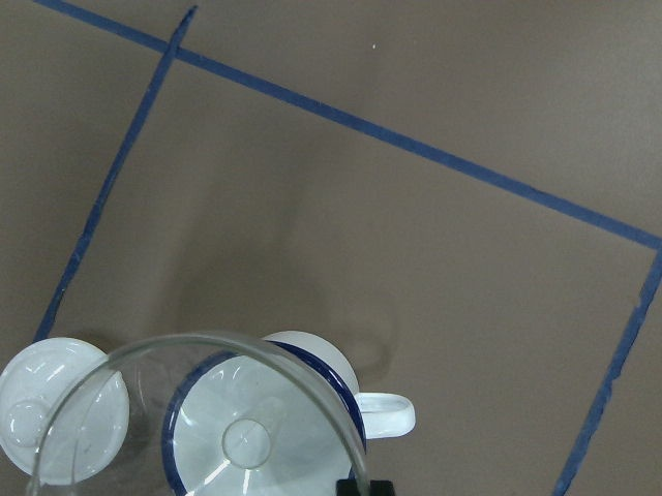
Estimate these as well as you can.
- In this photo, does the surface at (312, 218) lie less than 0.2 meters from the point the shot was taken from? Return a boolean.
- False
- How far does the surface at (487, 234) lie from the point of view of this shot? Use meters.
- ~0.350 meters
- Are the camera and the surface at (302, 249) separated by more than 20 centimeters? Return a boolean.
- True
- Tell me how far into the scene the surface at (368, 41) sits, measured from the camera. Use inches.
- ~14.4 inches
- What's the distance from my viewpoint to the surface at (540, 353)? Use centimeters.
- ~34.2 centimeters
